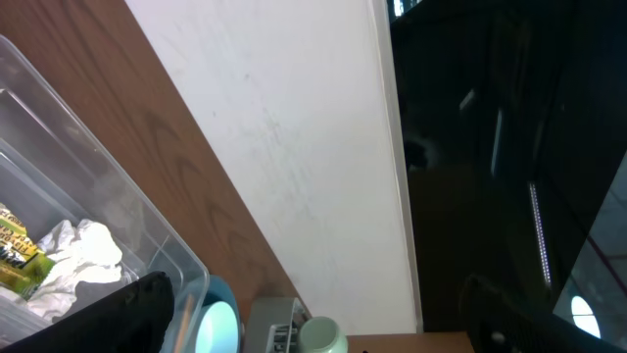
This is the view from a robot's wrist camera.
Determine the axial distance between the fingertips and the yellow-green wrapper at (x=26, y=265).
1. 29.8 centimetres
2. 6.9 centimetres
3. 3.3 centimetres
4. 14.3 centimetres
4
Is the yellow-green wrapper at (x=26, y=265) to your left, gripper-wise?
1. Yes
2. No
1
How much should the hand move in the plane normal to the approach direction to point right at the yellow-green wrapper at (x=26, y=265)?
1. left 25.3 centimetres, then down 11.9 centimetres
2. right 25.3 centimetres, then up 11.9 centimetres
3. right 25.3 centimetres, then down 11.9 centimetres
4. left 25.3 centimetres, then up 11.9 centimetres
1
